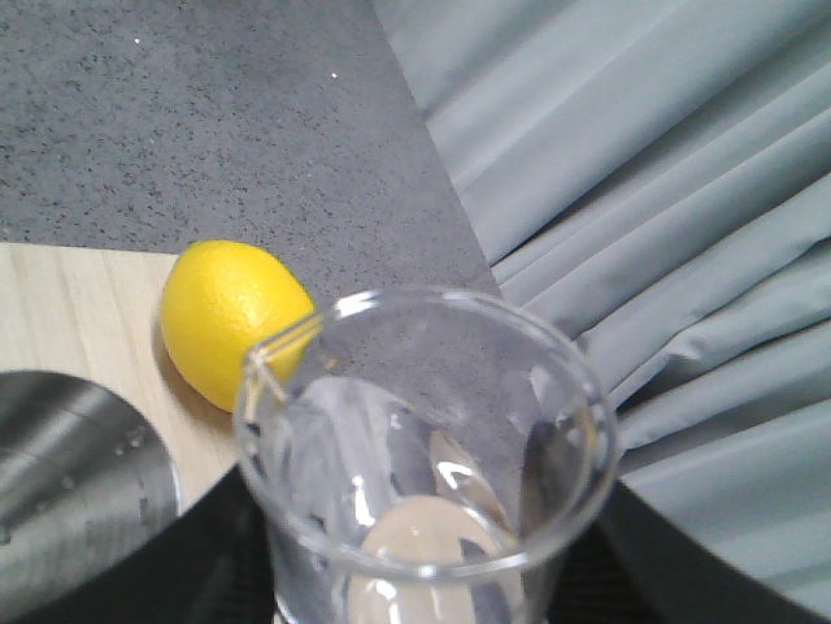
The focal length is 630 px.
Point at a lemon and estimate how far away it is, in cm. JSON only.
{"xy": [229, 295], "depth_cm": 27.3}
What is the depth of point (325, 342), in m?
0.093
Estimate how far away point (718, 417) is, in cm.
51.2
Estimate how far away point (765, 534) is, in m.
0.518
